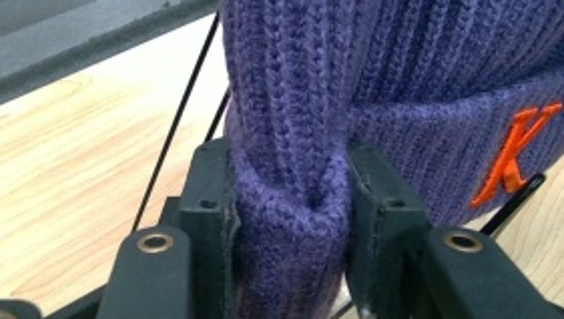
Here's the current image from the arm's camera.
Q1. If I drew a straight line from the surface at (247,5) to the surface at (85,105), how long would it be? Answer in a sentence.
A1. The actual distance between the surface at (247,5) and the surface at (85,105) is close to 0.363 metres.

Q2. Taking depth into account, what's the distance between the surface at (277,273) and the surface at (159,43)? Answer in a sentence.
A2. Between the surface at (277,273) and the surface at (159,43), the distance is 0.415 metres.

Q3. Locate the beanie with one point. Answer absent if you can't see it.
A3. (418,59)

